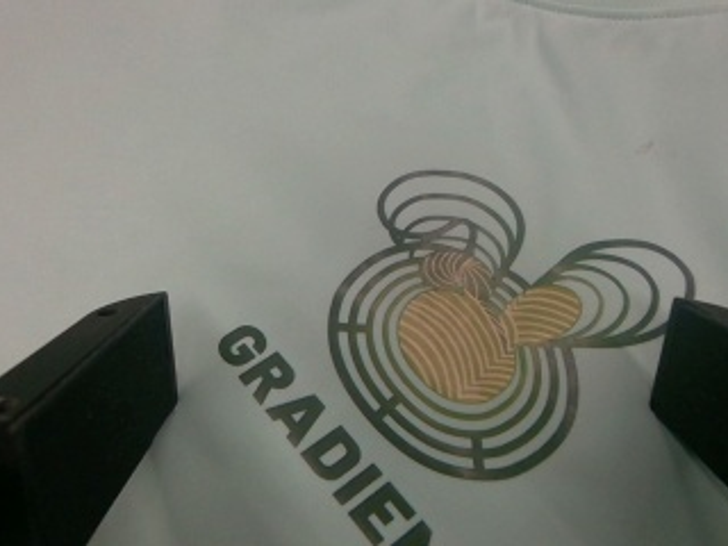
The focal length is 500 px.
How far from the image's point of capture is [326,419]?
93mm

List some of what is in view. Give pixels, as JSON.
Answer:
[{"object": "printed ring emblem", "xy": [474, 342]}]

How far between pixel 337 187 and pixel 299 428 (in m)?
0.056

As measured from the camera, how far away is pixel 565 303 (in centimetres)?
10.5

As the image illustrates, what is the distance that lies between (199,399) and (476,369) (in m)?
0.054

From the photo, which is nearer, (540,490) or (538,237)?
(540,490)

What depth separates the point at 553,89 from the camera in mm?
134

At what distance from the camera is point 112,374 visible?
6.6 centimetres

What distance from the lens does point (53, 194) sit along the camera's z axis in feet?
0.385

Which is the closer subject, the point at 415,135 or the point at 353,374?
the point at 353,374

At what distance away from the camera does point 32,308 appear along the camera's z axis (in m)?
0.104

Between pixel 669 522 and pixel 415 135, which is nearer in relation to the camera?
pixel 669 522

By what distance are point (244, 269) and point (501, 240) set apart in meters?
0.058

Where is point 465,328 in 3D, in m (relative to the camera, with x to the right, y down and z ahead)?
(0.021, 0.011, 0.102)

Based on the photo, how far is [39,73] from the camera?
13.6 centimetres

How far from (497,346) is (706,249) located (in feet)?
0.182

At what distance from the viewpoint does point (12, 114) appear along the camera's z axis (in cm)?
12.9

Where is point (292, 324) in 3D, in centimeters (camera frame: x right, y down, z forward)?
(-1.5, 1.1, 10.2)
